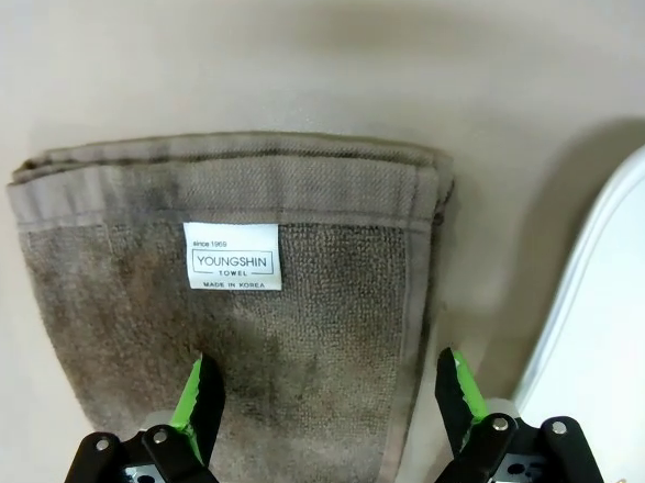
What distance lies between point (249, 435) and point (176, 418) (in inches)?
2.60

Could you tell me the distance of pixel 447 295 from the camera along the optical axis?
0.140 m

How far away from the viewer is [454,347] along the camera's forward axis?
0.148 meters

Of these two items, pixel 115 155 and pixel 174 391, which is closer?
pixel 115 155

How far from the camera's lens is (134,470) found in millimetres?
84

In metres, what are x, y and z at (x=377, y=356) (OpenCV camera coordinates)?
(0.020, 0.041, 0.139)

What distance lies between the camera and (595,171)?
0.392 feet

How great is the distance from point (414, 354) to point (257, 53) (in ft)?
0.381

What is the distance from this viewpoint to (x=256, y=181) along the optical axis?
11.5 cm

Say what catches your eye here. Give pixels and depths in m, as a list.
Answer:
- brown towel (225, 301): 0.132 m

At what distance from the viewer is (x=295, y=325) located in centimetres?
13.5

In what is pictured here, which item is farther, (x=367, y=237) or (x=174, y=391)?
(x=174, y=391)

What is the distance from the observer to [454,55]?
0.365ft

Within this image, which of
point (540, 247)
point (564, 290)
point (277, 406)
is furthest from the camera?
point (277, 406)

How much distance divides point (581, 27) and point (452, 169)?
2.82 inches

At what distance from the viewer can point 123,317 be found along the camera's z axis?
14.0cm

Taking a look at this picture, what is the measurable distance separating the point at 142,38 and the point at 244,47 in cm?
3.7

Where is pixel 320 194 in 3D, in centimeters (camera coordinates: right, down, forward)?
(-0.1, -1.3, 11.5)
